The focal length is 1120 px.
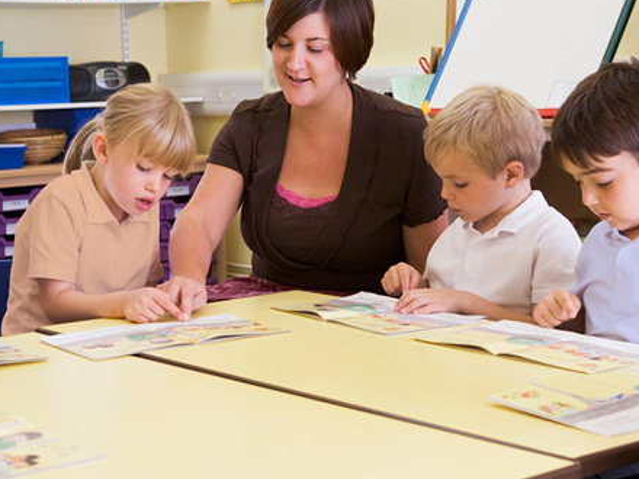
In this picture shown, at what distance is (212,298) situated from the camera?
8.32 ft

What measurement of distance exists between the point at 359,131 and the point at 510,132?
44cm

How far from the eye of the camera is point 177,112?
231 cm

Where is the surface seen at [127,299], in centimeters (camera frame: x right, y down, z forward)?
(-35, 11, 204)

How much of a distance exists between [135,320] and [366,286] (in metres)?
0.66

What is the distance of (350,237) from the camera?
243 centimetres

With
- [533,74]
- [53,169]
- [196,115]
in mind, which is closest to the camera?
[533,74]

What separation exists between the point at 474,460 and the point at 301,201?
1.33 m

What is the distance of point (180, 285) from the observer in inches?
82.3

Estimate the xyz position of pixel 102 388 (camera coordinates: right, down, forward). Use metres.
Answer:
(-0.29, 0.20, 1.49)

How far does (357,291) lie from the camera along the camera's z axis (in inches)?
97.9

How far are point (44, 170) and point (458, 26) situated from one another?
66.5 inches

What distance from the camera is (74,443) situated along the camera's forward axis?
1.23m

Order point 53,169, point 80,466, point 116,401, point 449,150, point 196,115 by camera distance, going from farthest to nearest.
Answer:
1. point 196,115
2. point 53,169
3. point 449,150
4. point 116,401
5. point 80,466

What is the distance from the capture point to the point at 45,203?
7.35 feet

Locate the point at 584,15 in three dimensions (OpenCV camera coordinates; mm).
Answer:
(701, -596, 3033)

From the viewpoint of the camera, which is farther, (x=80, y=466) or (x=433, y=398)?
(x=433, y=398)

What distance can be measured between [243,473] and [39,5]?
372 cm

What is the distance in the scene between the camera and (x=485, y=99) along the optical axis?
7.13 feet

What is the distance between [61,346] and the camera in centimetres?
176

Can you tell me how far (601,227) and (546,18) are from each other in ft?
4.22

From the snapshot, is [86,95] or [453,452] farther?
[86,95]

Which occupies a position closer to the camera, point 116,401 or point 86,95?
point 116,401
